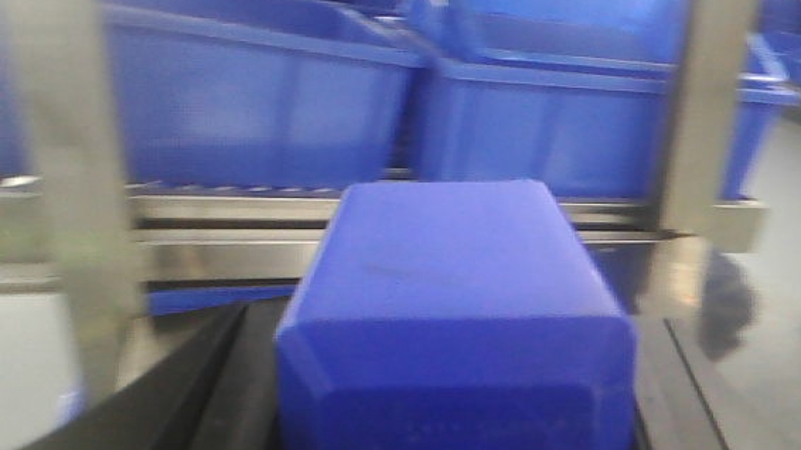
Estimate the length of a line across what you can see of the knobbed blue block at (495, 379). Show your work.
Physical size ≈ 4.1 cm
Edges: (278, 379), (633, 379)
Apparent size = 633 - 278 = 355 px
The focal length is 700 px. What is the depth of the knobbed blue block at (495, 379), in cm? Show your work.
Depth = focal length × physical size / apparent size = 700 × 4.1 / 355 = 8.1 cm
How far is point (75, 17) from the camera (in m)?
0.527
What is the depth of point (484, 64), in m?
0.743
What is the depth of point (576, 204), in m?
0.807
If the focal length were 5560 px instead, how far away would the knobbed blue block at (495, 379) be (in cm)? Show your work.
Depth = focal length × physical size / apparent size = 5560 × 4.1 / 355 = 64.2 cm
